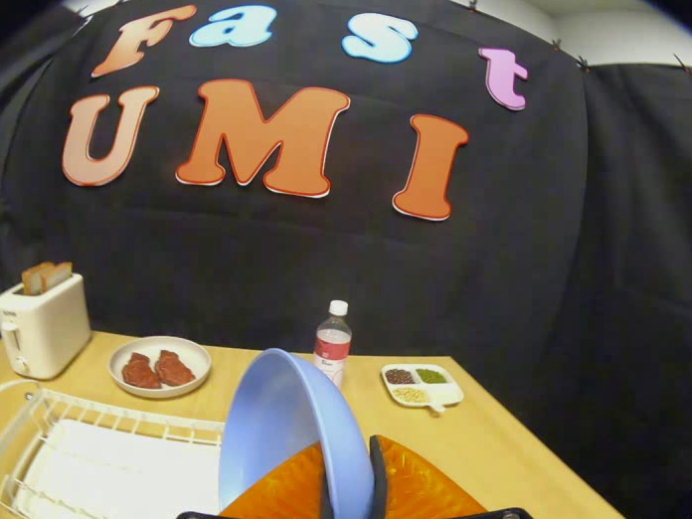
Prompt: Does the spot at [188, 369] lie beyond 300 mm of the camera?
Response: yep

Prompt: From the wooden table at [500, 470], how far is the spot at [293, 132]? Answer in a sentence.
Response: It comes to 827 mm.

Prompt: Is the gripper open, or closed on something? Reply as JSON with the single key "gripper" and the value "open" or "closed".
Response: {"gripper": "closed"}

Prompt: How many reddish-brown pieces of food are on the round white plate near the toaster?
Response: Two pieces

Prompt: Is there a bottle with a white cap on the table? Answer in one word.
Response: Yes

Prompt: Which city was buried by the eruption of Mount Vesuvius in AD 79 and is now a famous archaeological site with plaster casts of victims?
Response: Pompeii

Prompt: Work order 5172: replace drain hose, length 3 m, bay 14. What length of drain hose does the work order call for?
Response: The work order calls for a drain hose 3 m long.

